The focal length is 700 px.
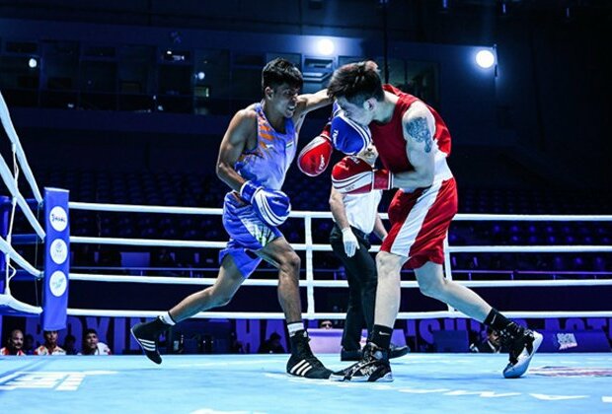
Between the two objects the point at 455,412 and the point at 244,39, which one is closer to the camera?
the point at 455,412

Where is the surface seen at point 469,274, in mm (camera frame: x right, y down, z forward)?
(1931, 799, 8258)

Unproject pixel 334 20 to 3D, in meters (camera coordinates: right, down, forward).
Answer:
(0.57, -3.78, 14.12)

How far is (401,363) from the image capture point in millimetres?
3314

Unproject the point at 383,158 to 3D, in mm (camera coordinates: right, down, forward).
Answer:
(275, -174, 2482)

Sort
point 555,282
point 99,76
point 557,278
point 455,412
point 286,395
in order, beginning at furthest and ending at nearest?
point 99,76 → point 557,278 → point 555,282 → point 286,395 → point 455,412

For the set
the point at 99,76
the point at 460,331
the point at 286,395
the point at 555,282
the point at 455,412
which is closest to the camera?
the point at 455,412

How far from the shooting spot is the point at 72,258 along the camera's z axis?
314 inches

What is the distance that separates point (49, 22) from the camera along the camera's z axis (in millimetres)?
12328

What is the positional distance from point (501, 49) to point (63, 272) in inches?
501

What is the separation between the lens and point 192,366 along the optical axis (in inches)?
117

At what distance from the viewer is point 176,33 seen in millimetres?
12664

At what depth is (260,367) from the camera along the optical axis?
9.68 feet

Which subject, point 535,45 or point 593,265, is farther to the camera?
point 535,45

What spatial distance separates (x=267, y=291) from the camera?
24.8 ft

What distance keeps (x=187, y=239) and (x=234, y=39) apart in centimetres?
516

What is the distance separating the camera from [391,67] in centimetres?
1366

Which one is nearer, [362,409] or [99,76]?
[362,409]

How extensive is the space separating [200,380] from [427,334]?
5.49 meters

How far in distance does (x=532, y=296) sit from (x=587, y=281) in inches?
160

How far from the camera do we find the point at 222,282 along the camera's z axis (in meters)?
2.79

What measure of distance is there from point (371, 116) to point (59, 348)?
4463 mm

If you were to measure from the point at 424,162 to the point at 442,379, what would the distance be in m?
0.74
